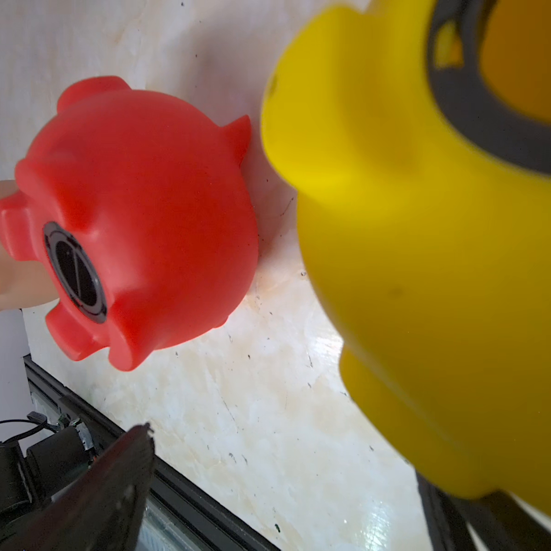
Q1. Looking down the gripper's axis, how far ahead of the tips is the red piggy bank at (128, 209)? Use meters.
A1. 0.042 m

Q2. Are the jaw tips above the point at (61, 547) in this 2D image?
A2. yes

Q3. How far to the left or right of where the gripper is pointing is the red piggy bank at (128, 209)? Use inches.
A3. left 2.1 in

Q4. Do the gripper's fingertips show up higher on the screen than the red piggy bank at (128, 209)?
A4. no

